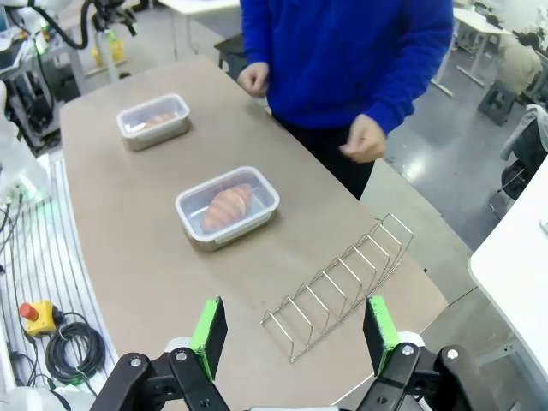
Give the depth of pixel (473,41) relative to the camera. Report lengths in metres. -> Looks like 3.558 m.
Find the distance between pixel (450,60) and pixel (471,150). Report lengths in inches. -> 83.5 in
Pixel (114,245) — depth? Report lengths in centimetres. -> Depth: 59.8 cm.
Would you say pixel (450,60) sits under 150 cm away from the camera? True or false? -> false
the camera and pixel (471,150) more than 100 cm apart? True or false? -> true
